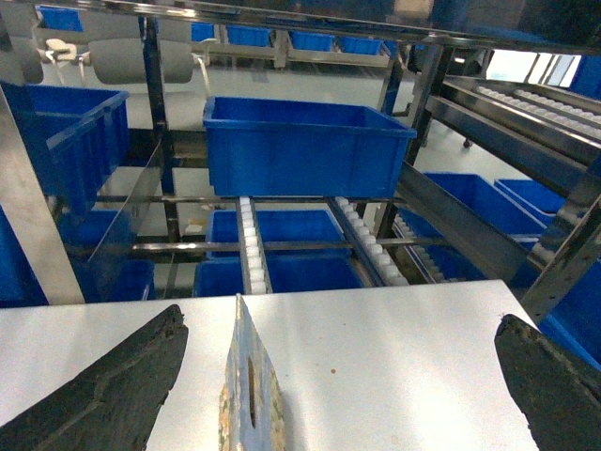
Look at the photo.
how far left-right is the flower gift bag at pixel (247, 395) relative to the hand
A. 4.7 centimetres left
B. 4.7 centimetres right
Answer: A
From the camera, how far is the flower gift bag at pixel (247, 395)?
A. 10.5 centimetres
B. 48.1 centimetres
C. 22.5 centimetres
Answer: C
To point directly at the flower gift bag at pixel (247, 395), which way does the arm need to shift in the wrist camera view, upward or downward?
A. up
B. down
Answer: B
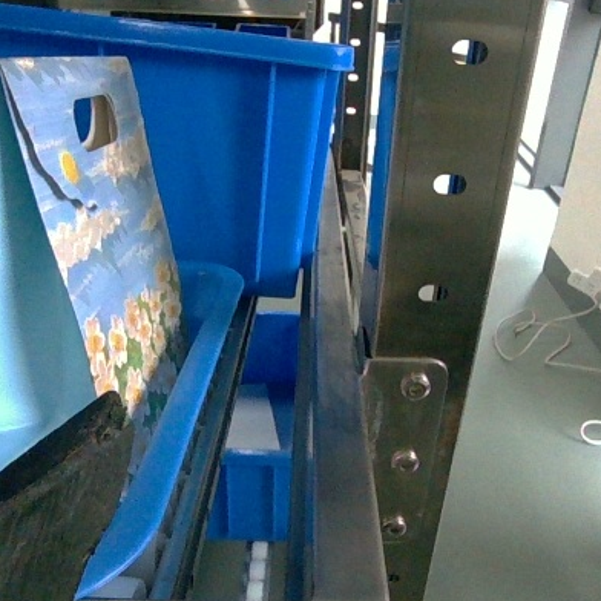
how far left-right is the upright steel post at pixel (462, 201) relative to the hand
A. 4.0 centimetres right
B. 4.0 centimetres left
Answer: A
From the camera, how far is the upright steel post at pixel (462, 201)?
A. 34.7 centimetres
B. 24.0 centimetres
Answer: B
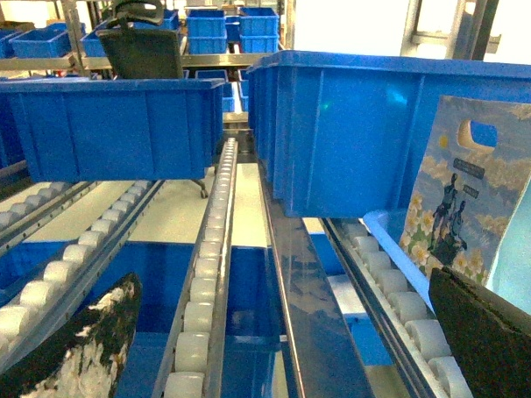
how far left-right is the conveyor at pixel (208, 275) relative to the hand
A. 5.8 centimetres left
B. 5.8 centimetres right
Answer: A
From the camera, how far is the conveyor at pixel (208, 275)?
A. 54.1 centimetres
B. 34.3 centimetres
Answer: B
